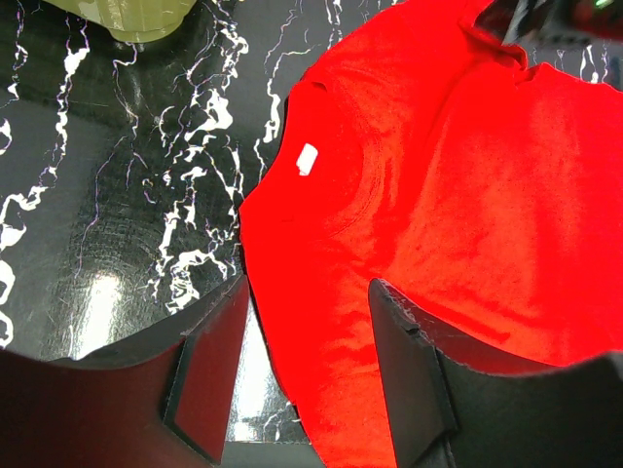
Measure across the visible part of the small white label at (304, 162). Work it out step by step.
Actual span ≈ 3.2 cm
Edges: (299, 173), (313, 146)
Span in pixels = sqrt((313 - 299)^2 + (173 - 146)^2) = 30 px
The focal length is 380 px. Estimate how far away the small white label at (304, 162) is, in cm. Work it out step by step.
Depth = focal length * actual span / span in pixels = 380 * 3.2 / 30 = 40.5 cm
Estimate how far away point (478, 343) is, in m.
0.084
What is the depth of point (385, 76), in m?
0.419
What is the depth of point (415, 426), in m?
0.087
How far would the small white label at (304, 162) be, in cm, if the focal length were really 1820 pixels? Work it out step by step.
Depth = focal length * actual span / span in pixels = 1820 * 3.2 / 30 = 194.1 cm
